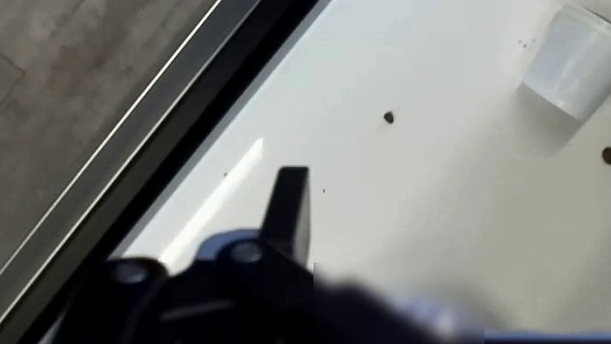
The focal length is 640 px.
### More than 80 cm between the camera and the point at (x=463, y=174)? (Y/N)
N

### Depth reading at the point at (x=25, y=219)? A rough figure will do. Reply in plain English.
The depth is 125 cm.

### Estimate depth: the small tapered white plastic container at (x=580, y=61). A rough figure will do. Reply in plain English.
The small tapered white plastic container at (x=580, y=61) sits about 29 cm away.

### Is the point at (x=489, y=284) nearer to the point the photo was taken from than the point at (x=140, y=55)? (Y/N)
Y

### Check which of the point at (x=446, y=62) and the point at (x=171, y=15) is farther from the camera. Reply in plain English.
The point at (x=171, y=15), it's more distant.

### What depth would a depth sensor at the camera report for the point at (x=499, y=218)? A rough figure will do. Reply in plain English.
The camera is 35 cm from the point at (x=499, y=218).

### Tell me how far it is between the point at (x=463, y=174) and the point at (x=499, y=218). A rough figure will do. Reply in plain English.
They're about 3 cm apart.

